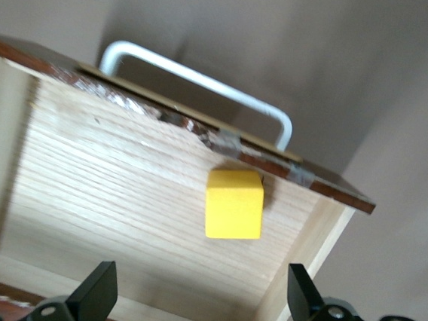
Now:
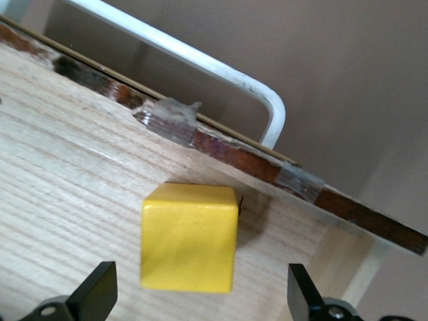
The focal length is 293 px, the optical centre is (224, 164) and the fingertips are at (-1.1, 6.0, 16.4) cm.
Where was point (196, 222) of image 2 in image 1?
[239, 199]
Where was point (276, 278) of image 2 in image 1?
[286, 227]
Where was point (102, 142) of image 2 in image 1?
[167, 145]
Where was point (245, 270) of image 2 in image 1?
[266, 223]
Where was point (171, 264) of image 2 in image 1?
[224, 224]
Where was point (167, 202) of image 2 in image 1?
[221, 187]
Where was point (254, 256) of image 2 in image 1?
[271, 214]
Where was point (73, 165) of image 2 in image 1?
[149, 161]
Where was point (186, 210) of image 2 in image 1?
[233, 192]
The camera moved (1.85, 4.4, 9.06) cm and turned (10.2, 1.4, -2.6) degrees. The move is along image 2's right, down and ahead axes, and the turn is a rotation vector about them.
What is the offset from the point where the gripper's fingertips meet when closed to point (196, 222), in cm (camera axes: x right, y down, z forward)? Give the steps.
Same point in image 1: (239, 199)
Lens distortion: small
With the camera's turn undone = (239, 199) rotated by (-10.2, -1.4, 2.6) degrees = (229, 254)
Shift in x = 229 - 196 = 33 px
Pixels from centre = 229 - 224 = 5 px
Depth = (focal length * move right - pixels from centre * move ahead) / shift = (293 * 1.85 - 5 * 9.06) / 33 = (542.05 - 45.3) / 33 = 496.75 / 33 = 15.1 cm
Right of the camera = (x - centre x) * depth / focal length = (196 - 224) * 15.1 / 293 = -1.4 cm
Down from the camera = (y - centre y) * depth / focal length = (222 - 164) * 15.1 / 293 = 3.0 cm
From the fingertips = (right, down, depth) - fingertips = (-1.4, 3.0, 15.1) - (-1.1, 6.0, 16.4) = (-0.3, -3.0, -1.3) cm
Between the fingers? no
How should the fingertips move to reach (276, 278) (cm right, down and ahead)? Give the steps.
Same point in image 1: (286, 227)
Lens distortion: small
With the camera's turn undone = (286, 227) rotated by (-10.2, -1.4, 2.6) degrees = (278, 287)
Shift in y = 287 - 278 = 9 px, too small to triangulate
Depth by eye ~ 20.6 cm
Right of the camera = (x - centre x) * depth / focal length = (276 - 224) * 20.6 / 293 = 3.7 cm
Down from the camera = (y - centre y) * depth / focal length = (278 - 164) * 20.6 / 293 = 8.0 cm
From the fingertips = (right, down, depth) - fingertips = (3.7, 8.0, 20.6) - (-1.1, 6.0, 16.4) = (4.8, 2.0, 4.2) cm
Between the fingers? no
